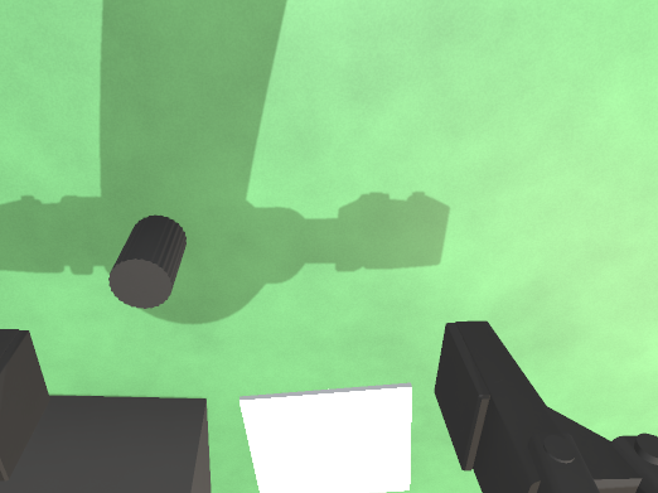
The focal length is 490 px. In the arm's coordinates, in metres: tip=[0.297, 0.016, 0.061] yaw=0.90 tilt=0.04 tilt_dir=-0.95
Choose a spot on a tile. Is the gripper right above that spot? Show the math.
Tile: pixel (330, 440)
Spot straight below the gripper: (258, 195)
Offset right in the image ≈ 0.031 m
Offset up in the image ≈ -0.141 m
Image right, in the arm's axes = (cos(yaw), sin(yaw)) = (cos(0.90), sin(0.90)) = (0.622, 0.783)
Image up, in the arm's axes = (-sin(yaw), cos(yaw)) = (-0.783, 0.622)
Move = offset right × image right + offset up × image up = 0.031 × (0.622, 0.783) + (-0.141) × (-0.783, 0.622) = (0.130, -0.063) m
New position = tip + move = (0.297, 0.016) + (0.130, -0.063) = (0.427, -0.047) m
Length of the move = √(0.130² + (-0.063)²) = 0.144 m
Lined up (within 0.02 m)? 0.144 ≥ 0.02, so no
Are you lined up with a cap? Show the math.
Cap: pixel (149, 262)
Spot straight below the gripper: (258, 195)
Offset right in the image ≈ -0.036 m
Offset up in the image ≈ -0.009 m
Image right, in the arm's axes = (cos(yaw), sin(yaw)) = (cos(0.90), sin(0.90)) = (0.622, 0.783)
Image up, in the arm's axes = (-sin(yaw), cos(yaw)) = (-0.783, 0.622)
Move = offset right × image right + offset up × image up = -0.036 × (0.622, 0.783) + (-0.009) × (-0.783, 0.622) = (-0.015, -0.034) m
New position = tip + move = (0.297, 0.016) + (-0.015, -0.034) = (0.282, -0.018) m
Length of the move = √((-0.015)² + (-0.034)²) = 0.037 m
Lined up (within 0.02 m)? 0.037 ≥ 0.02, so no
